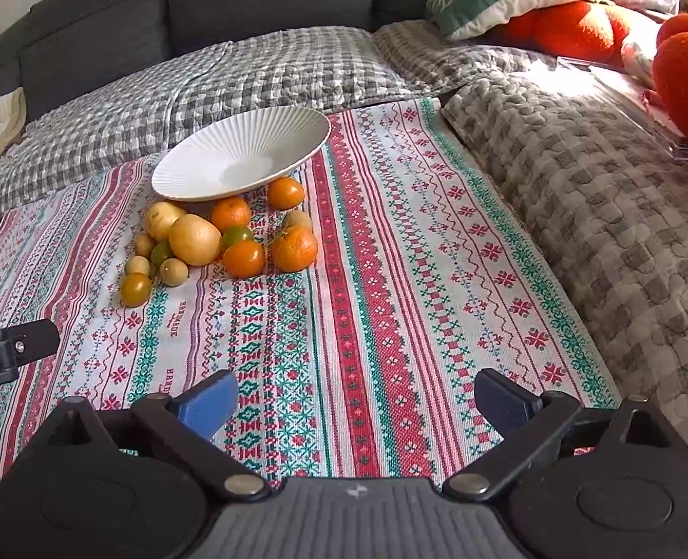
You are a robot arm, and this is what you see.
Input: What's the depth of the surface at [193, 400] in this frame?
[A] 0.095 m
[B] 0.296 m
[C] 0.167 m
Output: [A]
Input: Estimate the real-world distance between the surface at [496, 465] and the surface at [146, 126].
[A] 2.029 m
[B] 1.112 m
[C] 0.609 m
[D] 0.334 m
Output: [C]
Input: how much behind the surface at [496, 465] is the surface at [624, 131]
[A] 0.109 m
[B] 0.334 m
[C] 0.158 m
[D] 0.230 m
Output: [D]
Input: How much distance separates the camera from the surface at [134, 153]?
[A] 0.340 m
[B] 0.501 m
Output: [B]
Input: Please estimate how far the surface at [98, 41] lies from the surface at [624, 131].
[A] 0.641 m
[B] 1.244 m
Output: [B]
